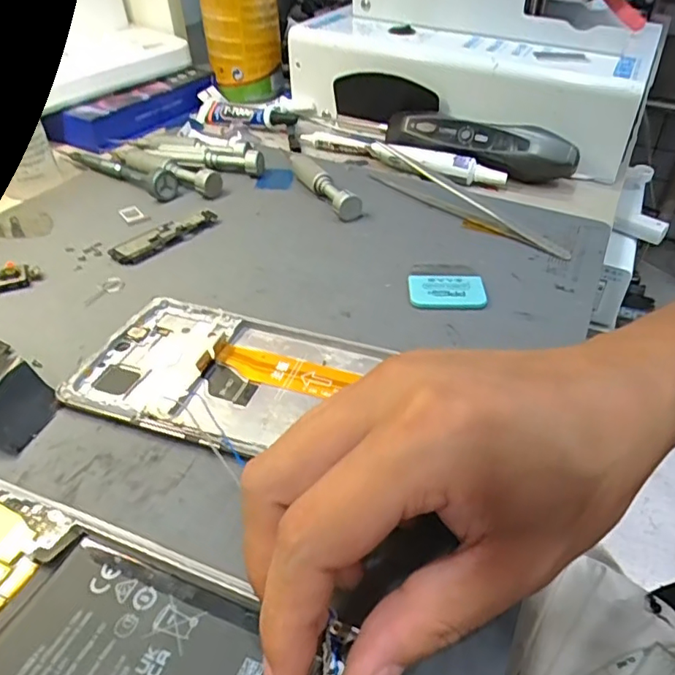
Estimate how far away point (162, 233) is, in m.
0.320
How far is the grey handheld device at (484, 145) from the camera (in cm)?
40.6
